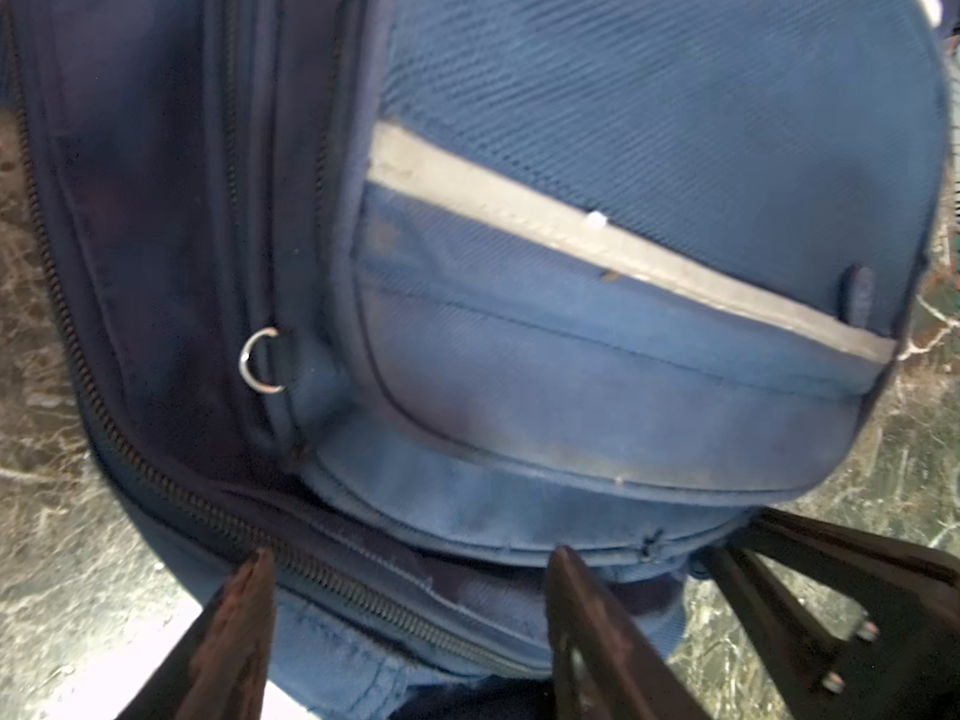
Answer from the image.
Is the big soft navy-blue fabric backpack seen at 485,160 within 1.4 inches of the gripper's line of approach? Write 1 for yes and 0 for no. 0
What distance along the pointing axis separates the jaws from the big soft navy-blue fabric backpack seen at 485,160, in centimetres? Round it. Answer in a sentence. The approach-axis offset between the TCP and the big soft navy-blue fabric backpack seen at 485,160 is 3 centimetres.
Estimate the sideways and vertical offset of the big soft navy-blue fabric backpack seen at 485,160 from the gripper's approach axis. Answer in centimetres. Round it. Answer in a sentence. It's 1 centimetre to the right and 7 centimetres up in the gripper's frame.
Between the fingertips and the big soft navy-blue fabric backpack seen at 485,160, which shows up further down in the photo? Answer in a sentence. In the photo, the fingertips appear further down.
